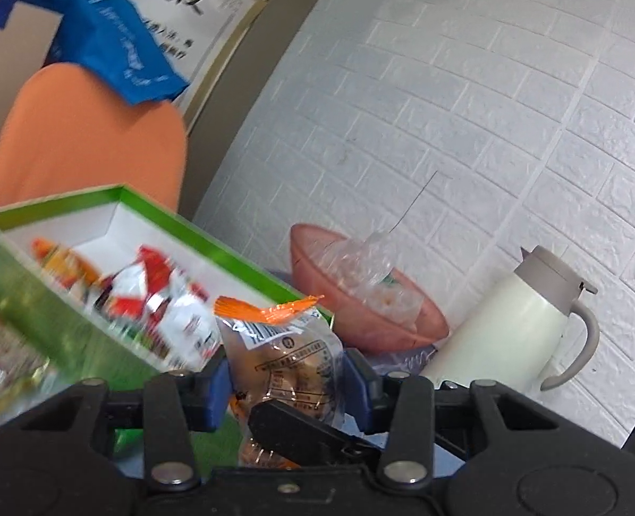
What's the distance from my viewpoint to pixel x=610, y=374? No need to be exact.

42 centimetres

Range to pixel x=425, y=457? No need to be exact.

6 centimetres

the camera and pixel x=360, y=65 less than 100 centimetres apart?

yep

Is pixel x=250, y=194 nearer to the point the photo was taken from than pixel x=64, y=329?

nope

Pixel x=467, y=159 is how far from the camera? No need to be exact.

62 centimetres

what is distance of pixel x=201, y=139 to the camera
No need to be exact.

104 centimetres

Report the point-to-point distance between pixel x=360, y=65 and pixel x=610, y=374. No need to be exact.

77 centimetres

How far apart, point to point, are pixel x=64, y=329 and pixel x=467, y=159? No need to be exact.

62 centimetres

